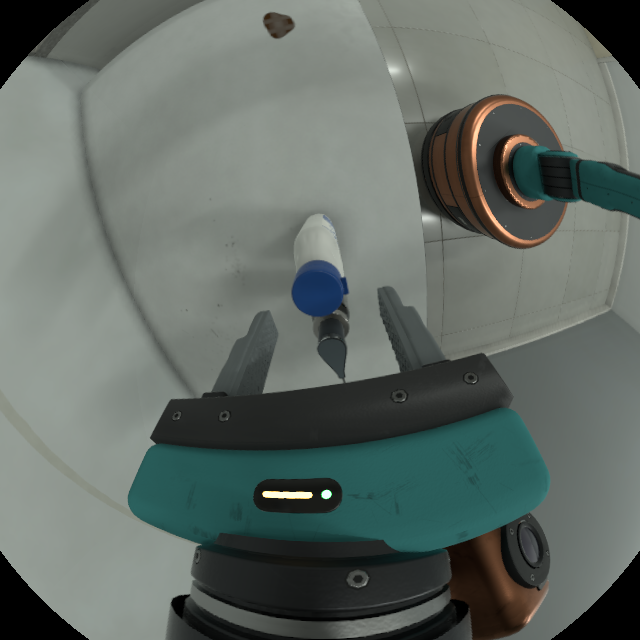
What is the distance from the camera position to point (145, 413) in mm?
389

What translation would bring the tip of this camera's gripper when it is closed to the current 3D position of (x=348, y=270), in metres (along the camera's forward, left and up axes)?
(0.235, -0.044, 0.077)

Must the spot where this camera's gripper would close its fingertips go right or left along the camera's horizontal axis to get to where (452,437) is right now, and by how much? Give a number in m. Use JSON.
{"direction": "right", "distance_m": 0.025}

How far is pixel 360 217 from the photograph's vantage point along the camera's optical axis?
13.43 inches

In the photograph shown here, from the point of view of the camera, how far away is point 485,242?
1036 mm

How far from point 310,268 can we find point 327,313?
0.037 meters

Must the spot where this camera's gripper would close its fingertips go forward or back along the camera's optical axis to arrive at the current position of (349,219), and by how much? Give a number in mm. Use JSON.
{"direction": "forward", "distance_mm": 191}

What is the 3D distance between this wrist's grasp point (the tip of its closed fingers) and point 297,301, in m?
0.035

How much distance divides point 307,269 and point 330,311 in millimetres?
37

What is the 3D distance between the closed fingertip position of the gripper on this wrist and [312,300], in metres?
0.029

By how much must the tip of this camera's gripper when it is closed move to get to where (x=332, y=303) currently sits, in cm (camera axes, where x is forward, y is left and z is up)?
(2.7, -0.6, 0.7)

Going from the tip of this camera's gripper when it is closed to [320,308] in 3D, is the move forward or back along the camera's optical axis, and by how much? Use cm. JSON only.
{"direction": "forward", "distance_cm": 2.9}

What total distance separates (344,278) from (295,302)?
41 mm

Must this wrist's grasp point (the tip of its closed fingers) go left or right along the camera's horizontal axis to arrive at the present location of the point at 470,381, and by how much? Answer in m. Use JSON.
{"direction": "right", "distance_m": 0.036}

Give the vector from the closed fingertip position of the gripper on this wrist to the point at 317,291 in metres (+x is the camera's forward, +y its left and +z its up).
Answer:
(0.022, 0.005, 0.016)

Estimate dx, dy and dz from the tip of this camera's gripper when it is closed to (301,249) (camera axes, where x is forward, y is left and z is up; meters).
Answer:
(0.053, 0.020, 0.058)

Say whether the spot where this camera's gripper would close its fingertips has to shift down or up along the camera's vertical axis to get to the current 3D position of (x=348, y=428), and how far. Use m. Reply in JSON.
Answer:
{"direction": "down", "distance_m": 0.031}

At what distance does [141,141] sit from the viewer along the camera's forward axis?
253 mm

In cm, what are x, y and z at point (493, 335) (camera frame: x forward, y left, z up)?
(134.9, -120.8, -10.8)

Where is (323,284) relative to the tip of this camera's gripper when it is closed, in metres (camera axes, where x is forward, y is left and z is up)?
(0.019, 0.001, 0.021)
